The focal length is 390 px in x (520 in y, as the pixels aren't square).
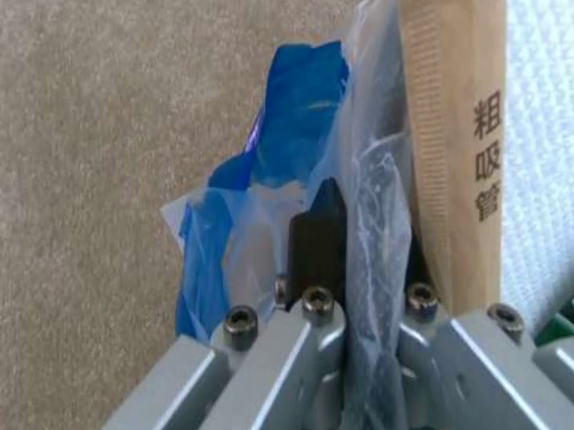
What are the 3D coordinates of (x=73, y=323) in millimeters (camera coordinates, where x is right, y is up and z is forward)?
(-180, -69, 333)

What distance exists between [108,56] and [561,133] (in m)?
0.418

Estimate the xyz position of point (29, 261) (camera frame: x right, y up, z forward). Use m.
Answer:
(-0.221, -0.030, 0.342)

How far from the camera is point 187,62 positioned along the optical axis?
1.417ft

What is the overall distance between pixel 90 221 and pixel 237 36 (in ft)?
0.734

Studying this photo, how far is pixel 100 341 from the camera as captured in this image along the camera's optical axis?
0.333 metres

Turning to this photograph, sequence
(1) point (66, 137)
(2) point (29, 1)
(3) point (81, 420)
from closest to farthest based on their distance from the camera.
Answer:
1. (3) point (81, 420)
2. (1) point (66, 137)
3. (2) point (29, 1)

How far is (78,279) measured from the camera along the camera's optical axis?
344 millimetres

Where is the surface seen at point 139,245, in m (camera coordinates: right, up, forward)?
(-0.135, -0.021, 0.363)

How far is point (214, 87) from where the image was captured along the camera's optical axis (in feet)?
1.406

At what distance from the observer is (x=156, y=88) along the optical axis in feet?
1.363

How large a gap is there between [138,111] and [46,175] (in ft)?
0.313

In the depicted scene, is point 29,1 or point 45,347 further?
point 29,1

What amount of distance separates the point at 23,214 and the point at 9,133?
6.6cm

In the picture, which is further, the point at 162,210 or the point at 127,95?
the point at 127,95

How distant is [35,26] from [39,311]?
23.3cm

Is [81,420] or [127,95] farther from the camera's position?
[127,95]

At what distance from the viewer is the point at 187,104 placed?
0.416 metres

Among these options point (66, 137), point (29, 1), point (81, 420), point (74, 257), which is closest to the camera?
point (81, 420)

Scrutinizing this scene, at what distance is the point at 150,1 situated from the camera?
449 millimetres

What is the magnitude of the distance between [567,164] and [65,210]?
0.379 metres

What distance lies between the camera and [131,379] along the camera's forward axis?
12.90 inches

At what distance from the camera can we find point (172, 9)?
451 mm
